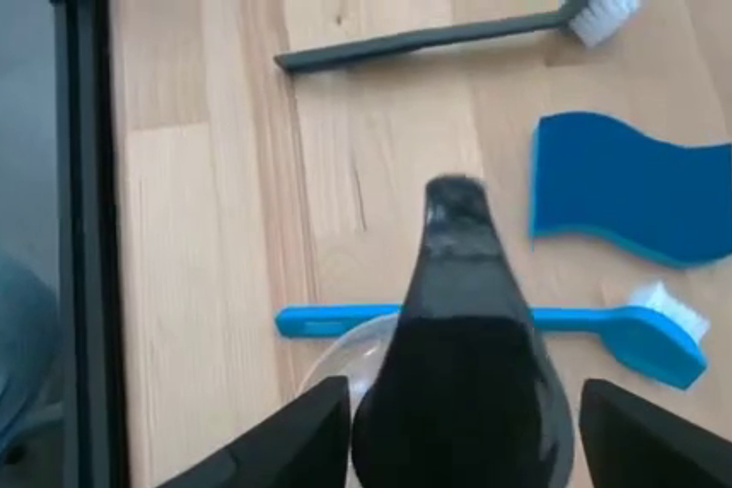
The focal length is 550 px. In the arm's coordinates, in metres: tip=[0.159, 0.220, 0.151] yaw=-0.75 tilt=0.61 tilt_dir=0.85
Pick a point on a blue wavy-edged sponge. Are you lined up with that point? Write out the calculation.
Blue wavy-edged sponge: at (635, 190)
Spot straight below the gripper: (476, 398)
Offset right in the picture ≈ 0.097 m
Offset up in the picture ≈ 0.119 m
Picture right, in the arm's axes = (cos(yaw), sin(yaw)) = (cos(-0.75), sin(-0.75)) = (0.732, -0.682)
Picture up, in the arm's axes = (-sin(yaw), cos(yaw)) = (0.682, 0.732)
Move = offset right · picture right + offset up · picture up = 0.097 · (0.732, -0.682) + 0.119 · (0.682, 0.732) = (0.152, 0.021) m
New position = tip + move = (0.159, 0.220) + (0.152, 0.021) = (0.311, 0.241) m
Distance to move = √(0.152² + 0.021²) = 0.153 m
Lined up (within 0.02 m)? 0.153 ≥ 0.02, so no
